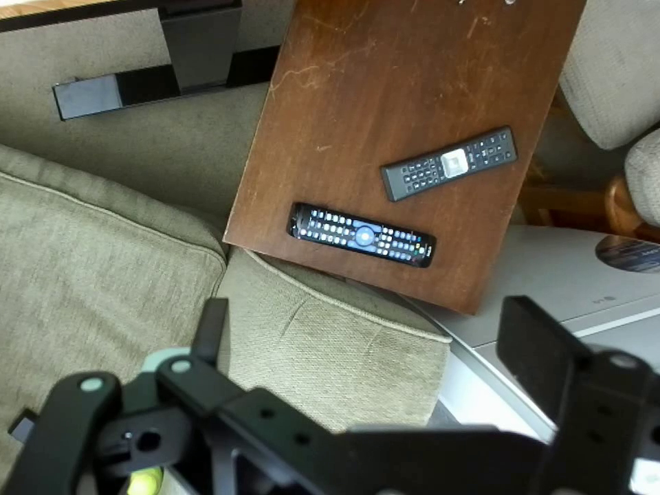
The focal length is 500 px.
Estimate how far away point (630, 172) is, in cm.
100.0
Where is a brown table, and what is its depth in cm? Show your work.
Pixel: (350, 124)
Edge pixels: (270, 80), (530, 160)
Apparent span = sqrt((530 - 270)^2 + (160 - 80)^2) = 272 px
Real span: about 39.6 cm
Depth = focal length * real span / apparent span = 500 * 39.6 / 272 = 72.8 cm
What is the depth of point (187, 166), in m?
1.22
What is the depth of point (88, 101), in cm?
113.8
